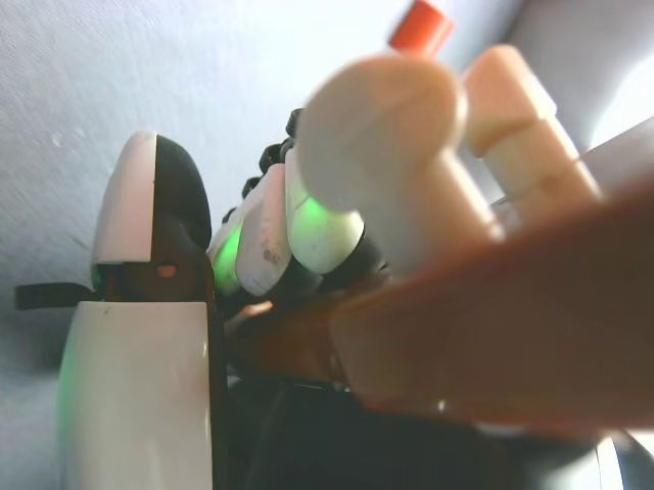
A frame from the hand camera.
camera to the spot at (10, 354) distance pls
18.3cm
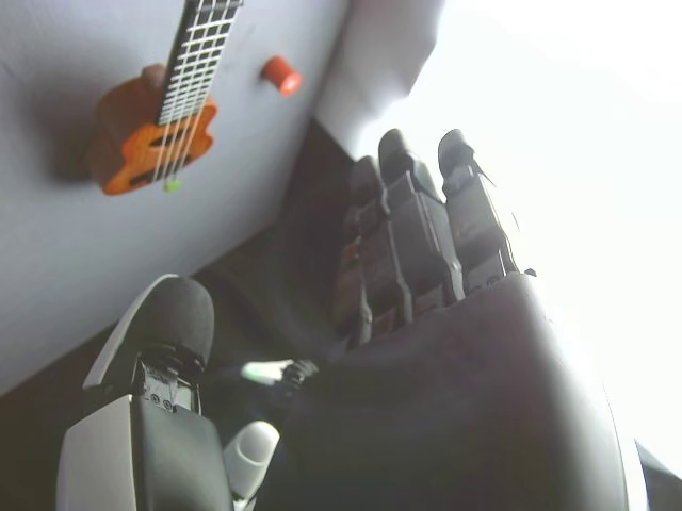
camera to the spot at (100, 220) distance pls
39.9cm
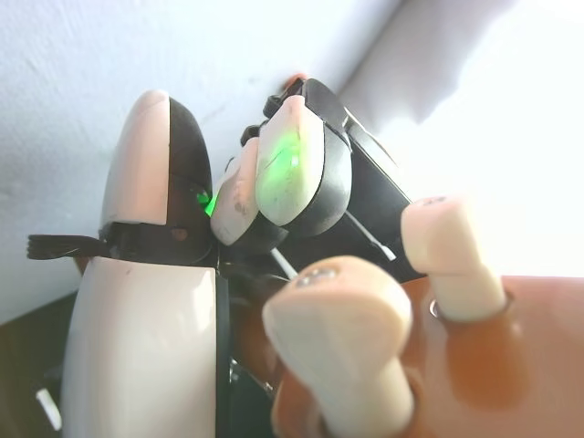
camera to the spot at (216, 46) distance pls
24.7cm
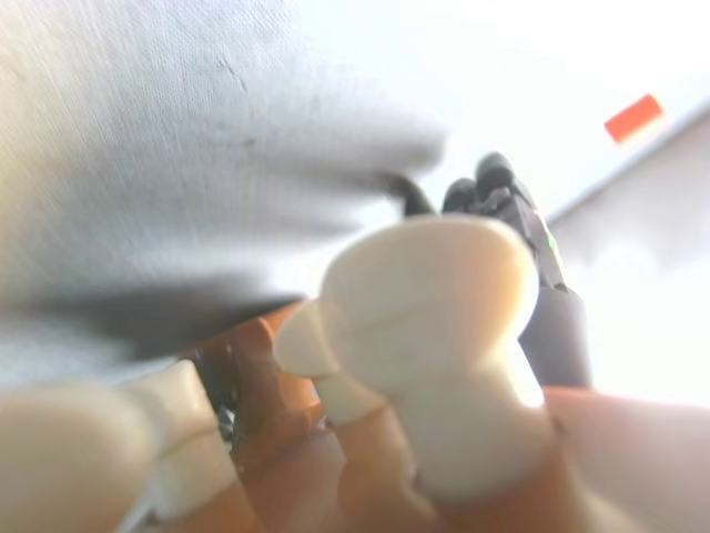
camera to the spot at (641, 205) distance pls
35.9cm
